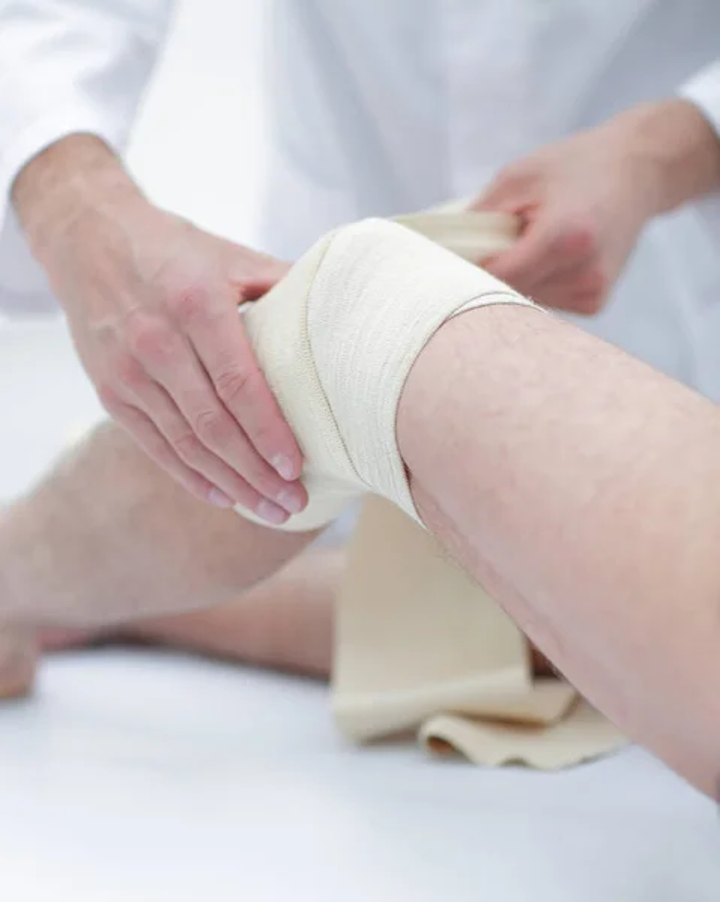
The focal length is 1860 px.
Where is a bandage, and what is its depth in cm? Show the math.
Location: (356, 352)
Edge pixels: (302, 529), (399, 226)
Apparent size = √((399 − 302)² + (529 − 226)²) = 318 px
Real size ≈ 14.5 cm
Depth = focal length × real size / apparent size = 1860 × 14.5 / 318 = 84.8 cm
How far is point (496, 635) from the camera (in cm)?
106.5
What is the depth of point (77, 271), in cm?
97.6
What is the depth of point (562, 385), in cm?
74.6
